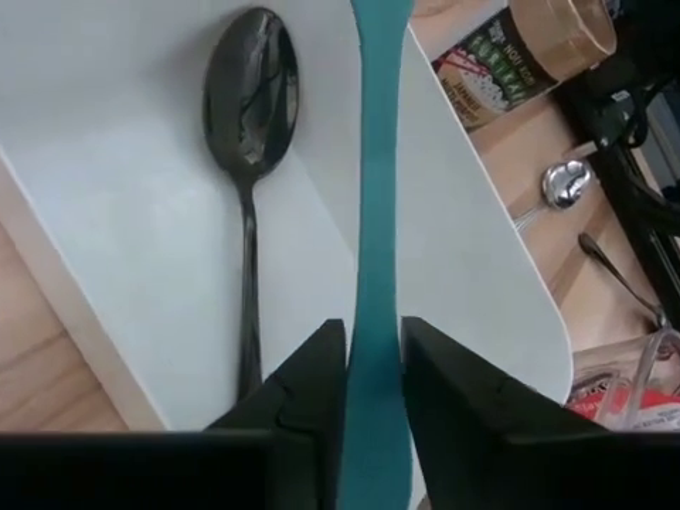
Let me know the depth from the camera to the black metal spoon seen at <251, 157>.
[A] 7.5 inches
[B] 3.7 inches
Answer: A
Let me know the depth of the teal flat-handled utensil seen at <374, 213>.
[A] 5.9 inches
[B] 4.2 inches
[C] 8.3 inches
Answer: B
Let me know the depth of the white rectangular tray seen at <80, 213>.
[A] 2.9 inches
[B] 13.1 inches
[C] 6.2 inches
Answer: C
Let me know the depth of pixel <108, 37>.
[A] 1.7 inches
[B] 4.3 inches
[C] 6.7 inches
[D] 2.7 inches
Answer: C
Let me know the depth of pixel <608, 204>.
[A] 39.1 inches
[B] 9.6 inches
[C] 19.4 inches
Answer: C
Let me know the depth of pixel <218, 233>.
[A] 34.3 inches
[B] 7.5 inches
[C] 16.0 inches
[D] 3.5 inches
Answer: B
